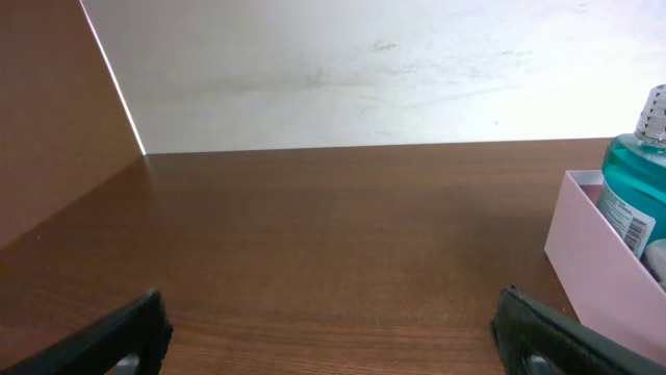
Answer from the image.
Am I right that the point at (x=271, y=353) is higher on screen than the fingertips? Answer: no
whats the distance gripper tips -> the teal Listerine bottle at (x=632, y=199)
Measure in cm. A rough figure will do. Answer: 27
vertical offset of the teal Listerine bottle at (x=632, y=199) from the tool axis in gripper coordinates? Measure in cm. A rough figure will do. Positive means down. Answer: 4
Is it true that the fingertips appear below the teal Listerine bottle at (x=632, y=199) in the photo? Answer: yes
